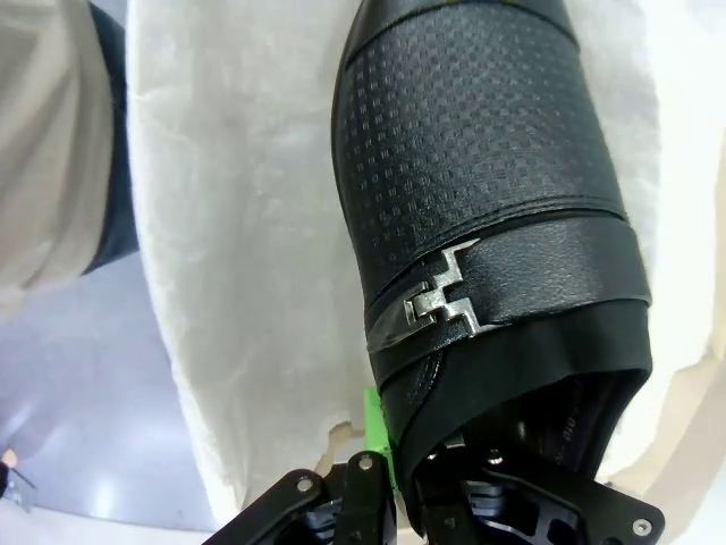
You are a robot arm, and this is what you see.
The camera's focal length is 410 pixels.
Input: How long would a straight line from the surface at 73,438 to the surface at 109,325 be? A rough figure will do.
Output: 61 cm
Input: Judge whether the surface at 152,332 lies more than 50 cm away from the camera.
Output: yes
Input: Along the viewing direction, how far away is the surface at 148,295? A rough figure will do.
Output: 112 cm
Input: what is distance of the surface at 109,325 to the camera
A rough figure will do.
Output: 114 cm
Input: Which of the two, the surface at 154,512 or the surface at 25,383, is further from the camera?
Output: the surface at 154,512
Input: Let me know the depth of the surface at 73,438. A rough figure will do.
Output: 127 cm
